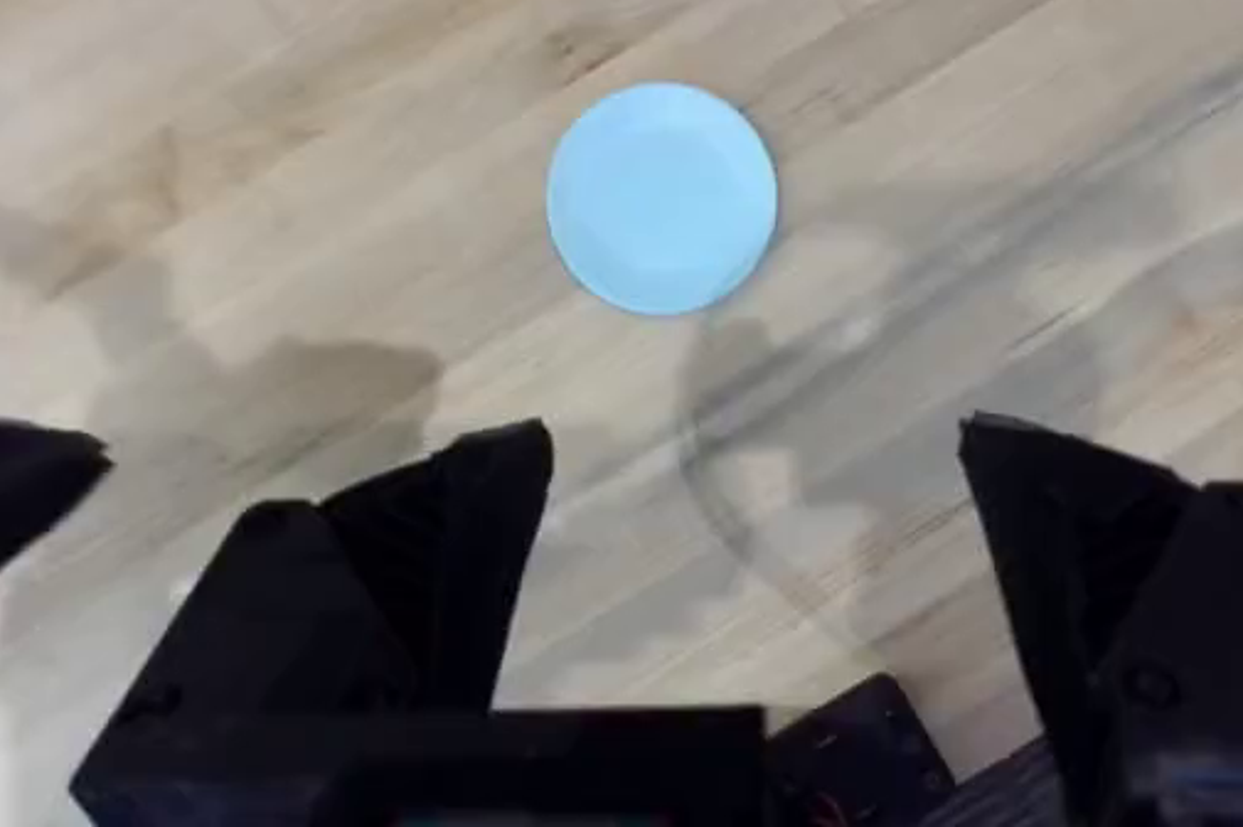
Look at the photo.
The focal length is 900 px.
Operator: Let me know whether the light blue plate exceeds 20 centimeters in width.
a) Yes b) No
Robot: b
